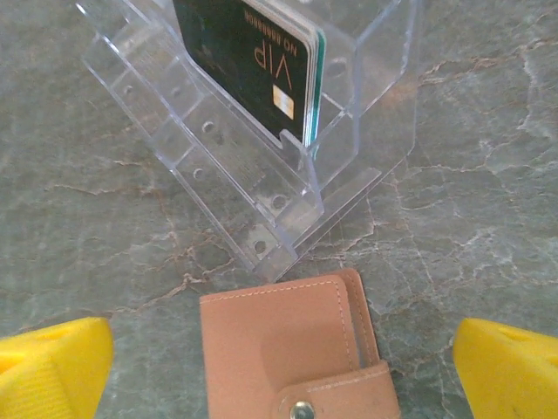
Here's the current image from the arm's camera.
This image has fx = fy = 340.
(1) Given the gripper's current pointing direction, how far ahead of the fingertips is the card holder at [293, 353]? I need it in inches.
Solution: 1.3in
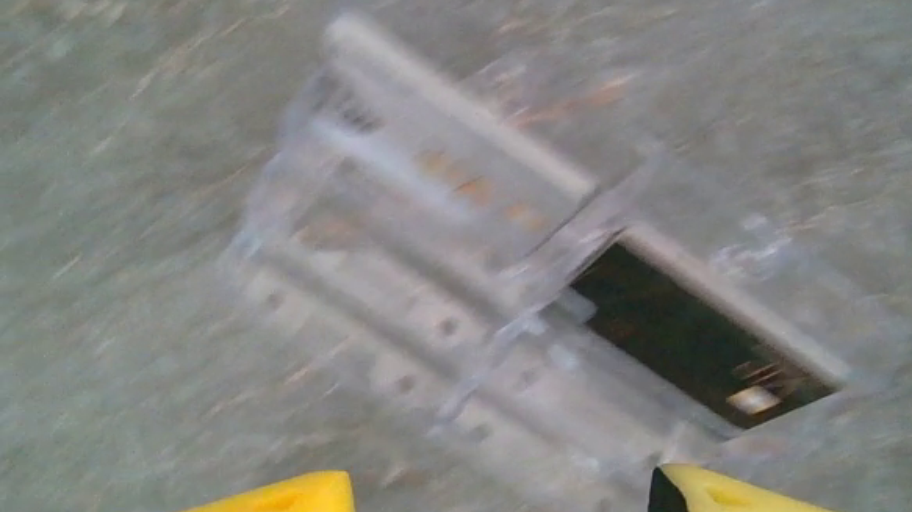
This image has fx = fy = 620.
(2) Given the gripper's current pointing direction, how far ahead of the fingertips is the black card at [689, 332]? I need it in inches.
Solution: 3.8in
